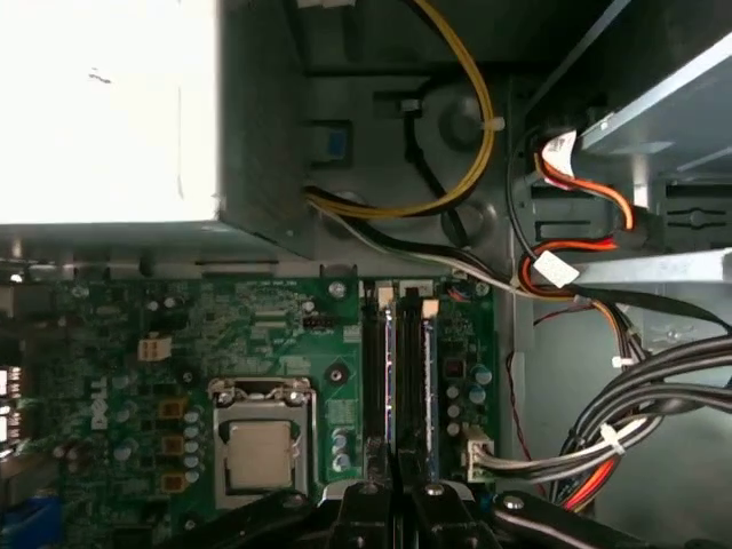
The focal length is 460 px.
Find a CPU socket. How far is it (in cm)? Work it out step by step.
Position in the image: (261, 450)
Edge pixels: (214, 444), (315, 437)
Apparent span = sqrt((315 - 214)**2 + (444 - 437)**2) = 101 px
Real span ~ 5.0 cm
Distance from the camera = focal length * real span / apparent span = 460 * 5.0 / 101 = 22.8 cm
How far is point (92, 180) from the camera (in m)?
0.09
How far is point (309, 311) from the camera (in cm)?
22.9
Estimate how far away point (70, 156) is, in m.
0.09
